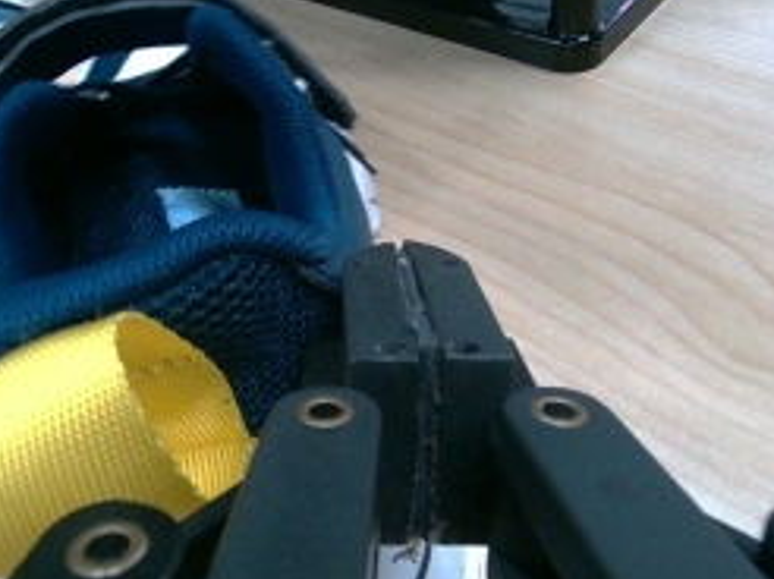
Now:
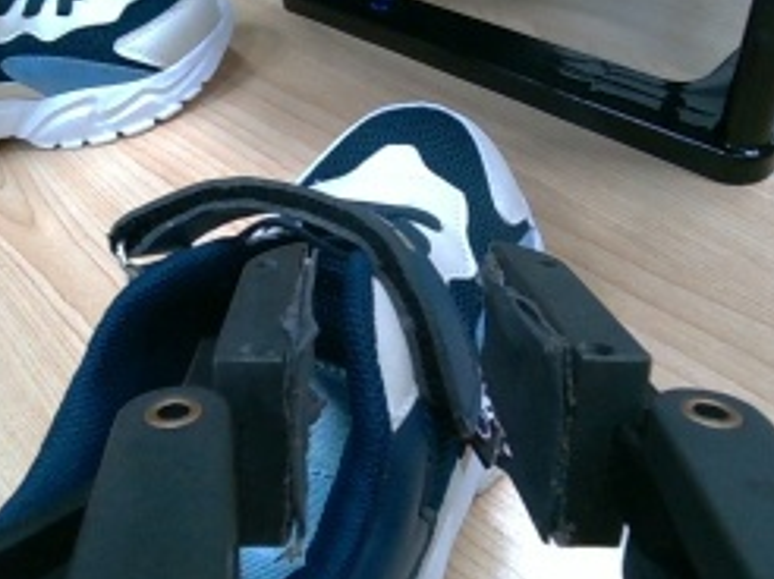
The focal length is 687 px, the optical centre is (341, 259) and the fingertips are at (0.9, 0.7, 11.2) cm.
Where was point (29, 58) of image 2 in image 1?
out of view
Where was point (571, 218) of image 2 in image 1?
[419, 113]
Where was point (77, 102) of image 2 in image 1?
out of view
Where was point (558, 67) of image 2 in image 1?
out of view
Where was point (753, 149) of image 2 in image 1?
[582, 35]
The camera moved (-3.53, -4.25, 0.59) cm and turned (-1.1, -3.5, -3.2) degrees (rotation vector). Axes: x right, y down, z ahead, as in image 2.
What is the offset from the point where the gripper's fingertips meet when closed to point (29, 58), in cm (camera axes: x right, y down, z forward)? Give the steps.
In image 1: out of view, so can't triangulate
Depth by eye ~ 30.6 cm
Right of the camera ~ -14.0 cm
Down from the camera ~ -9.1 cm
Offset = (right, down, depth) - fingertips = (-14.0, -9.1, 30.6) - (0.9, 0.7, 11.2) = (-14.9, -9.8, 19.4) cm
Between the fingers? no
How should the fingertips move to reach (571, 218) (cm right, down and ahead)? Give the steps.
In image 1: (419, 113)
Lens distortion: small
Corrected for the turn = (419, 113) rotated by (1.1, 3.5, 3.2) degrees = (471, 104)
Disparity in y = 104 - 218 = -114 px
Pixels from centre = 104 - 259 = -155 px
Depth = (focal length * move down - pixels from centre * move ahead) / disparity = (687 * (-4.25) - (-155) * 0.59) / (-114) = (-2919.75 - (-91.45)) / (-114) = -2828.3 / (-114) = 24.8 cm
Right of the camera = (x - centre x) * depth / focal length = (571 - 341) * 24.8 / 687 = 8.3 cm
Down from the camera = (y - centre y) * depth / focal length = (218 - 259) * 24.8 / 687 = -1.5 cm
Offset = (right, down, depth) - fingertips = (8.3, -1.5, 24.8) - (0.9, 0.7, 11.2) = (7.4, -2.2, 13.6) cm
Between the fingers? no
